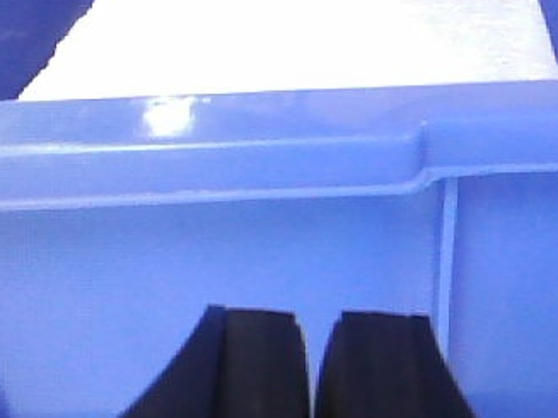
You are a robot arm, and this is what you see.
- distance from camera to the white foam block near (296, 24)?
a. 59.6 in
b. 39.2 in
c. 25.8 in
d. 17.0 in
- d
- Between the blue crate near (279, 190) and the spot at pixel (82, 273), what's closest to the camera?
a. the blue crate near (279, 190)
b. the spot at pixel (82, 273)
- a
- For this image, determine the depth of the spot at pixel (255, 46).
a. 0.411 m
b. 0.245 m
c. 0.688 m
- a
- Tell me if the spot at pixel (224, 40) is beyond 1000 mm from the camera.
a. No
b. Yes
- a
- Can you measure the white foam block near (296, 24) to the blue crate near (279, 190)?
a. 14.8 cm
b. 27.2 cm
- b
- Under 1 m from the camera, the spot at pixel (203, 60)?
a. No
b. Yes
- b
